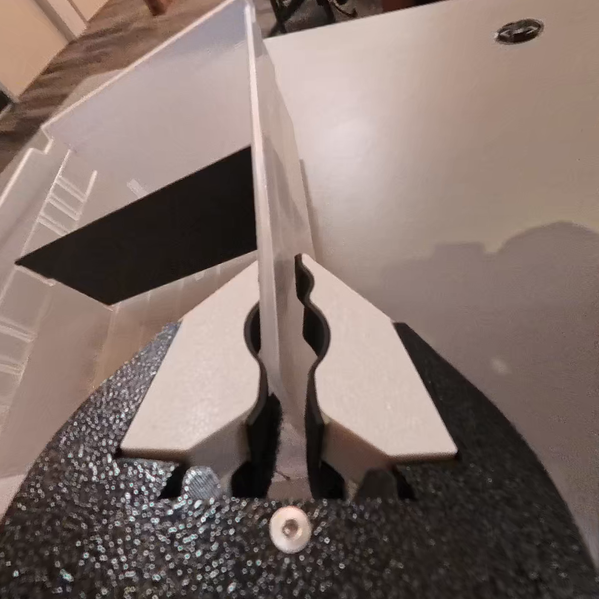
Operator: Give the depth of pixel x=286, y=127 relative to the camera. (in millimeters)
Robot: 217 millimeters.
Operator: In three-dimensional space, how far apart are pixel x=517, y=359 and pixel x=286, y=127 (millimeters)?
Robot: 189 millimeters.
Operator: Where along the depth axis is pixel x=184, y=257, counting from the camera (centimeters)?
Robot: 24.8 centimeters.
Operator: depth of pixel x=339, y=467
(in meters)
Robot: 0.074 meters.
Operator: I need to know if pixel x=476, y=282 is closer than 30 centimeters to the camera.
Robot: Yes.
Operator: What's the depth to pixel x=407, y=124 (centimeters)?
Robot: 28.7 centimeters.
